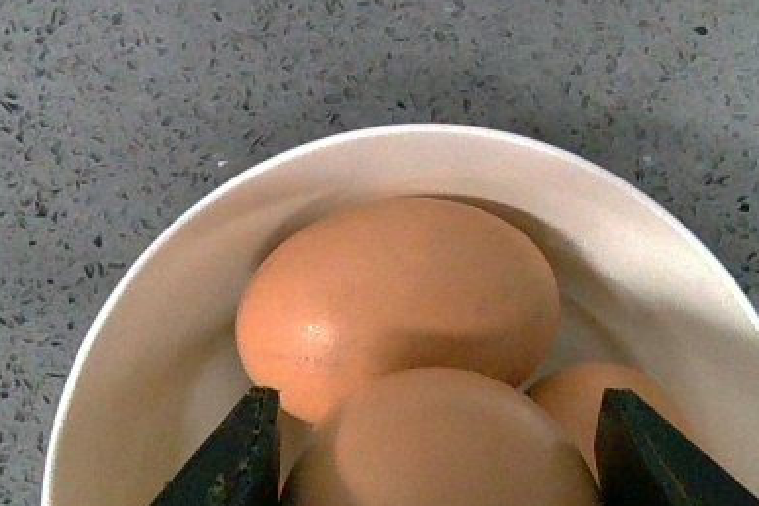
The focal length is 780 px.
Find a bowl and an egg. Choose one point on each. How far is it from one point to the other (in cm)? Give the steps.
Bowl: at (652, 301), depth ≈ 13.9 cm
Egg: at (393, 285), depth ≈ 12.9 cm
Difference in the image plane ≈ 4.7 cm
Depth difference = 13.9 − 12.9 = 1.0 cm
Straight-line distance = √(difference in the image plane² + depth difference²) = √(4.7² + 1.0²) = 4.8 cm
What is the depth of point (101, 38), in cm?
17.9
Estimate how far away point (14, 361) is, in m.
0.166
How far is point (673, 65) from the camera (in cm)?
18.0
